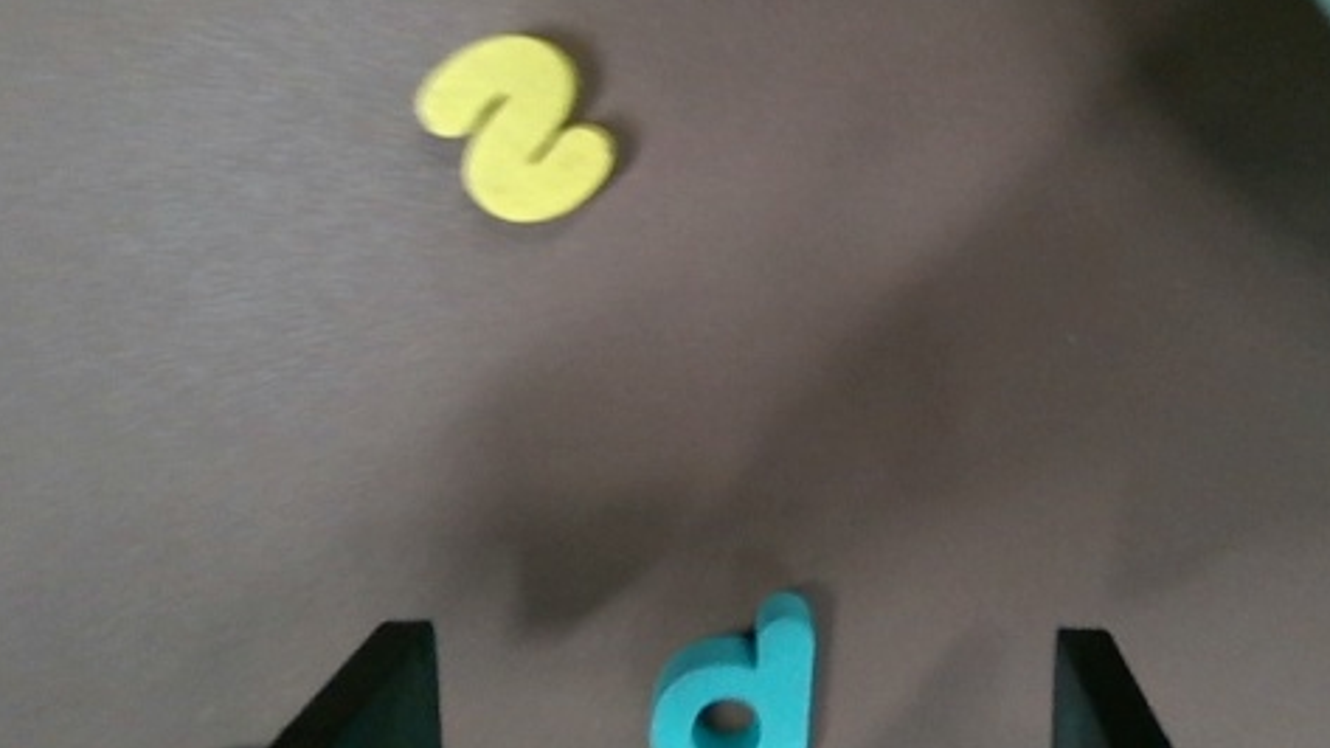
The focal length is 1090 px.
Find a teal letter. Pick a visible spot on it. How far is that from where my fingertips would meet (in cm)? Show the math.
Where the fingertips would meet: at (756, 656), depth ≈ 16.4 cm
Teal letter: at (754, 676), depth ≈ 16.4 cm
Ahead = object depth - fingertip depth = 16.4 - 16.4 = 0.0 cm
Right of the fingertips ≈ 0.0 cm
Down from the fingertips ≈ 0.3 cm
Total distance = sqrt(ahead^2 + right^2 + down^2) = sqrt(0.0^2 + 0.0^2 + 0.3^2) = 0.3 cm
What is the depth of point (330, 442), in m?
0.160
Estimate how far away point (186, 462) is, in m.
0.159
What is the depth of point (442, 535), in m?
0.164
